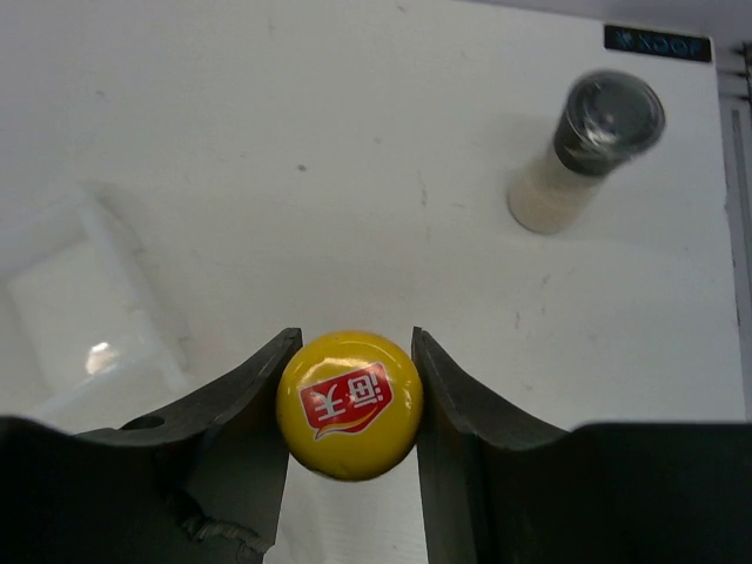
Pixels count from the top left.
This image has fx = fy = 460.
Guess how far the yellow cap is from the lens.
10 centimeters.
The yellow cap — how wide is it in reality?
3 centimeters.
